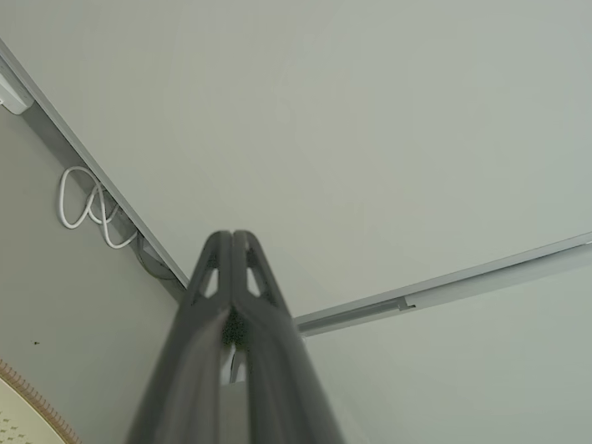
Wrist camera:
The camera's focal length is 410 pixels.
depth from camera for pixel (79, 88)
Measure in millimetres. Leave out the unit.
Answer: 654
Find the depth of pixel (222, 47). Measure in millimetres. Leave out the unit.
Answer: 625
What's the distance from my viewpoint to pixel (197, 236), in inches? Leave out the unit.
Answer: 32.8
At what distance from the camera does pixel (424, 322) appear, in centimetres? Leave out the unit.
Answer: 97.2
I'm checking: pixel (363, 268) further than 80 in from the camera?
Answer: No.
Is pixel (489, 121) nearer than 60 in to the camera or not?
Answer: Yes.
